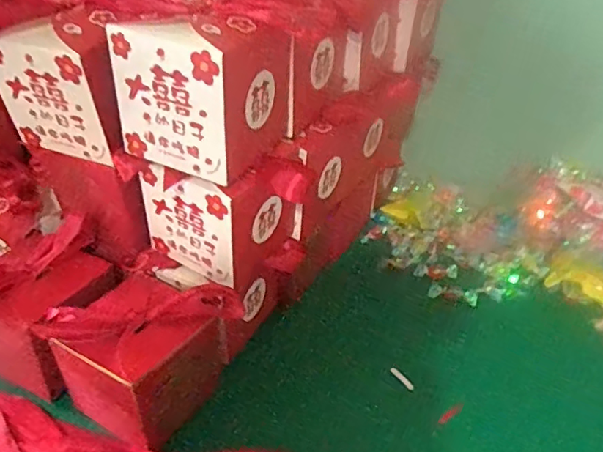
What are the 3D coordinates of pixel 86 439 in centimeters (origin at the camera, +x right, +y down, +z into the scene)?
(-15.2, 15.1, 39.8)

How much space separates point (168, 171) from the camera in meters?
0.37

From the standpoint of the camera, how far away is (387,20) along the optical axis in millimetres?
479

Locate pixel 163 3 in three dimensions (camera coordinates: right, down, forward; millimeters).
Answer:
(-82, -133, 339)

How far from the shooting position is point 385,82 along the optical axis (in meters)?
0.51

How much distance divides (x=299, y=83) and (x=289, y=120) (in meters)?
0.03

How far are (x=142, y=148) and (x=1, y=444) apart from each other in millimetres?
231

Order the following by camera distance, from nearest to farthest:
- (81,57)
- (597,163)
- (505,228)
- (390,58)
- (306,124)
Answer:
(81,57), (306,124), (390,58), (505,228), (597,163)

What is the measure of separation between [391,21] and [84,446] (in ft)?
1.35

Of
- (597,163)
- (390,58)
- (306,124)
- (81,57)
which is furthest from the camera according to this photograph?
(597,163)

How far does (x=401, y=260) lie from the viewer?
0.58 m

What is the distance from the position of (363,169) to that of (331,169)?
8.6 centimetres

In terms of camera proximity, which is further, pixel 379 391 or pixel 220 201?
pixel 379 391

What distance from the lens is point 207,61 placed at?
0.31 m

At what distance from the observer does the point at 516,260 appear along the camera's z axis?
558 mm

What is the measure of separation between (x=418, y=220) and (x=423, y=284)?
0.285ft

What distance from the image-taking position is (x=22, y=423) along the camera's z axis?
0.41 metres

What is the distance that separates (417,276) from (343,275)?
2.96 inches

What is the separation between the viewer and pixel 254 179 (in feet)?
1.24

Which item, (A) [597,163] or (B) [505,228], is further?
(A) [597,163]

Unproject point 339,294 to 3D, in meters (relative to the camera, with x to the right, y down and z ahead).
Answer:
(0.036, 0.064, 0.536)

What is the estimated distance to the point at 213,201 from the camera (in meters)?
0.37

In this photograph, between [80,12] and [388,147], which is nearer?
[80,12]
